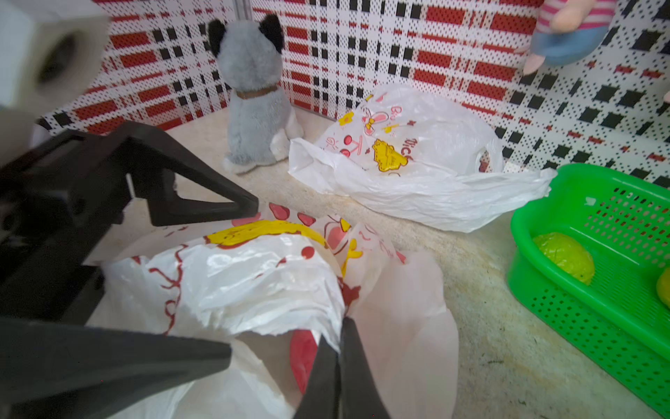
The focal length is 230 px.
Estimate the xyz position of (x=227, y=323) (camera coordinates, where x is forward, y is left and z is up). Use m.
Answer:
(0.105, 0.049, -0.049)

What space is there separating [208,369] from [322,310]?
5.7 centimetres

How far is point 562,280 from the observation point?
22.2 cm

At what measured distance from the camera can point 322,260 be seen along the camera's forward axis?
0.323 ft

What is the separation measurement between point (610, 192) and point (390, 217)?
32.1cm

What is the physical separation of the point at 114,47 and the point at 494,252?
2.603ft

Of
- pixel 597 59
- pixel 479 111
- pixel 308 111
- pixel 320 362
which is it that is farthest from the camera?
pixel 308 111

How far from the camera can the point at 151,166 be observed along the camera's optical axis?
0.143m

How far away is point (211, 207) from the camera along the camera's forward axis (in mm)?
167

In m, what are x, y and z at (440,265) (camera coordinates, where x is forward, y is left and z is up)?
(0.336, -0.149, -0.079)

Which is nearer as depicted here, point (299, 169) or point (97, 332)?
point (97, 332)

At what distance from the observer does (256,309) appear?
10.1cm

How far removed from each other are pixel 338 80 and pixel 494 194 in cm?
49.5

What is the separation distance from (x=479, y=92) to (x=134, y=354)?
1.929ft

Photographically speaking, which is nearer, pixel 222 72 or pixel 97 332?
pixel 97 332

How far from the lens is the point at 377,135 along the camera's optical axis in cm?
46.8

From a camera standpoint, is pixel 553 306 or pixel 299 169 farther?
pixel 299 169

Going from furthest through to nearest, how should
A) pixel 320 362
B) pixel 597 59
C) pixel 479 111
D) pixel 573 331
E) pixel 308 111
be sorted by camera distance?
pixel 308 111 → pixel 479 111 → pixel 597 59 → pixel 573 331 → pixel 320 362

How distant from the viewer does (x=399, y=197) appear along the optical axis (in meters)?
0.327

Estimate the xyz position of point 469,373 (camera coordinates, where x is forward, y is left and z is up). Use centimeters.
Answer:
(24.7, -14.0, -16.4)

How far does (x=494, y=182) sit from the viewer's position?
28.5 centimetres

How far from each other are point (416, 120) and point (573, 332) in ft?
1.145

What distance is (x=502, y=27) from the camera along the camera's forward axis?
1.308 feet
